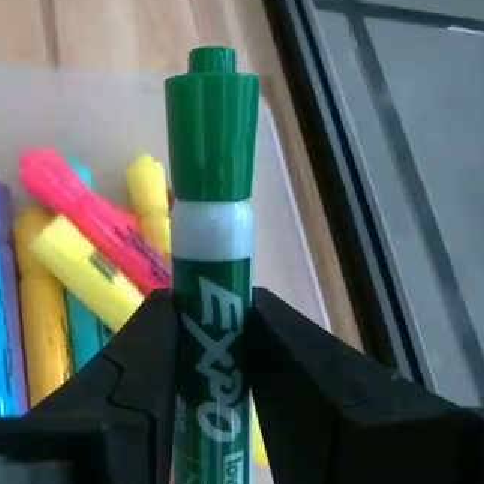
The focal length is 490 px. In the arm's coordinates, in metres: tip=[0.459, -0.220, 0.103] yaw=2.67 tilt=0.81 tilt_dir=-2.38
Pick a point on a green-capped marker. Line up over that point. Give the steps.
Green-capped marker: at (209, 162)
Going straight down, the gripper lands at: (112, 372)
Error right in the image ≈ -0.014 m (measured in the arm's xy plane; from this camera angle, the point appears right of the landing spot)
Error up in the image ≈ 0.020 m
Image right, in the arm's axes = (cos(yaw), sin(yaw)) = (cos(2.67), sin(2.67)) = (-0.891, 0.454)
Image up, in the arm's axes = (-sin(yaw), cos(yaw)) = (-0.454, -0.891)
Move = error right · image right + error up · image up = -0.014 · (-0.891, 0.454) + 0.020 · (-0.454, -0.891) = (0.003, -0.024) m
New position = tip + move = (0.459, -0.220) + (0.003, -0.024) = (0.462, -0.244) m
Distance to move = √(0.003² + (-0.024)²) = 0.024 m
Already lined up (within 0.02 m)? 0.024 ≥ 0.02, so no
